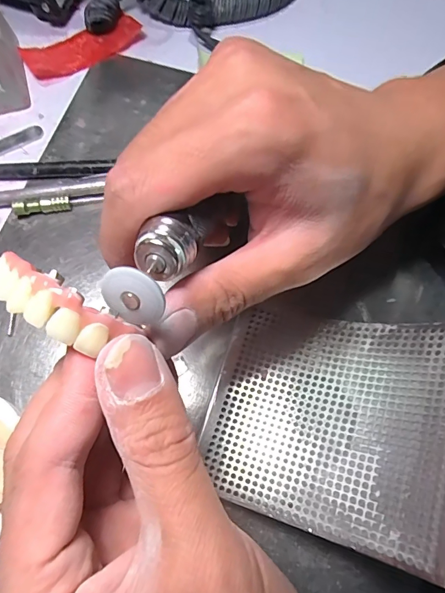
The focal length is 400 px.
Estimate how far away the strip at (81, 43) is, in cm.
27.6
